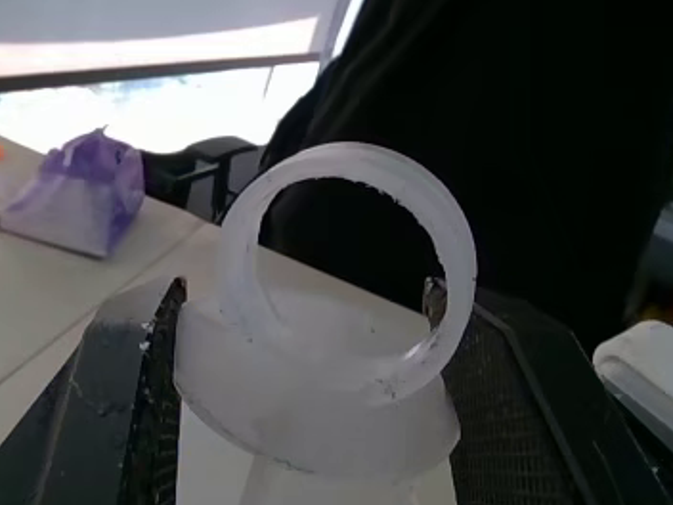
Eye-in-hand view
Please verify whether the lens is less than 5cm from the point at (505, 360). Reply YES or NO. NO
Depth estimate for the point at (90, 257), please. The depth is 59.4cm.
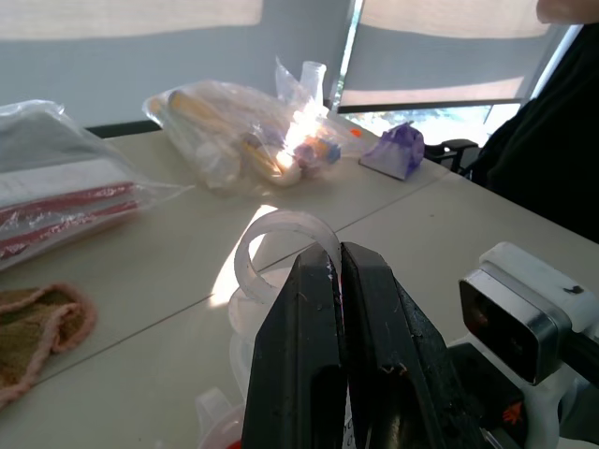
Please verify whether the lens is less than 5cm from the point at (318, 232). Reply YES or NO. NO
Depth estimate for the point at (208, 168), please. The depth is 50.2cm.
